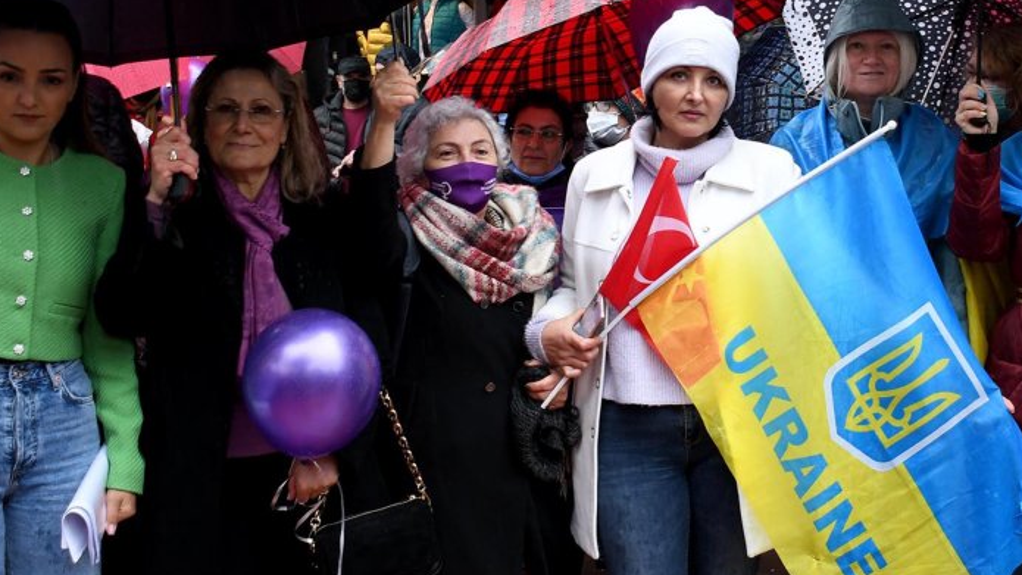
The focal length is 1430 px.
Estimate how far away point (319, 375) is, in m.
3.029
